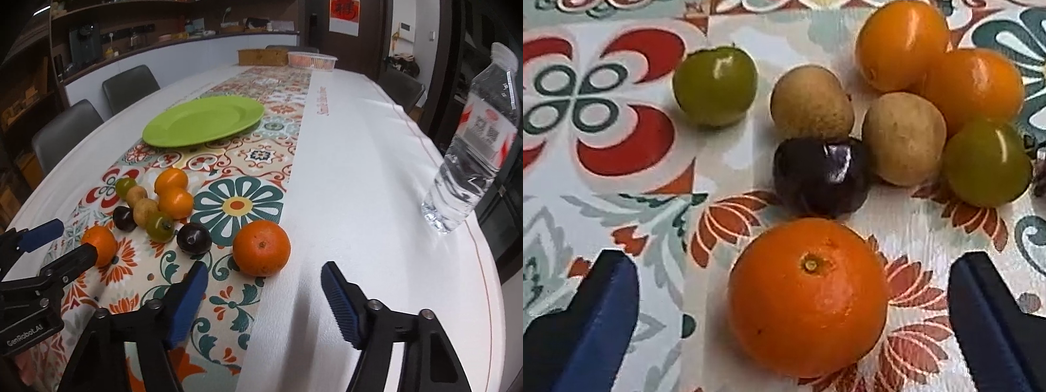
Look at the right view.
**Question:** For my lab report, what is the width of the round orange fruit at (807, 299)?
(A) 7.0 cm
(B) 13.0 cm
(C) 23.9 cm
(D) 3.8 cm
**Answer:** (D)

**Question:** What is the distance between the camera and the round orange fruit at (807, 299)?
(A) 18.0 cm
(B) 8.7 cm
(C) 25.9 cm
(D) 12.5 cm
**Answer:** (D)

